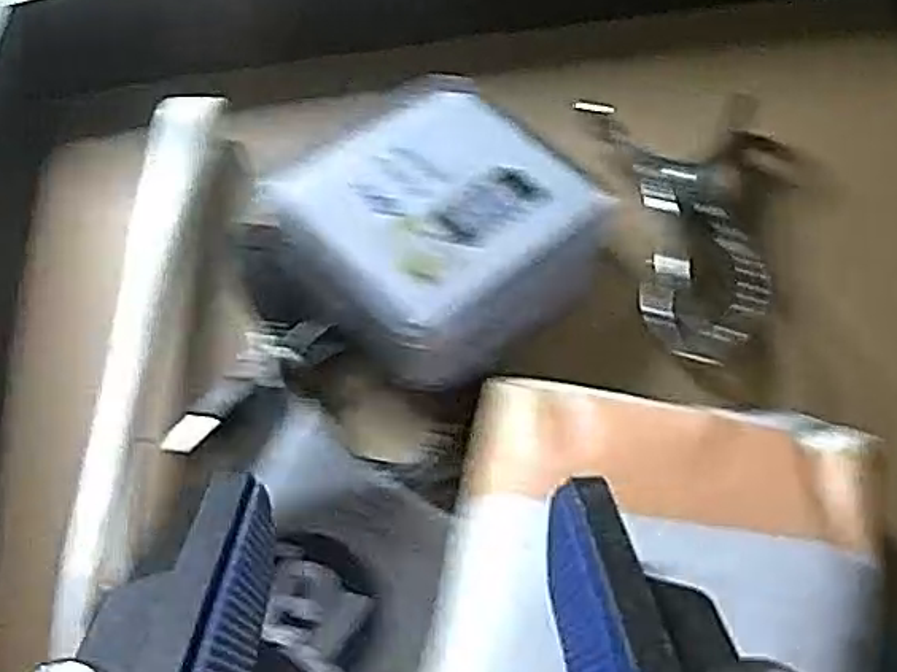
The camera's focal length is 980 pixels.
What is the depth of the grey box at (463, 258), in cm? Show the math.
True size ≈ 7.1 cm
Endpoints: (360, 124), (525, 338)
Size in the image = √((525 - 360)² + (338 - 124)²) = 270 px
Depth = focal length × true size / size in the image = 980 × 7.1 / 270 = 25.8 cm
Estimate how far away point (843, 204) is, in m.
0.26
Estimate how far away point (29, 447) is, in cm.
26.4
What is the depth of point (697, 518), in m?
0.17
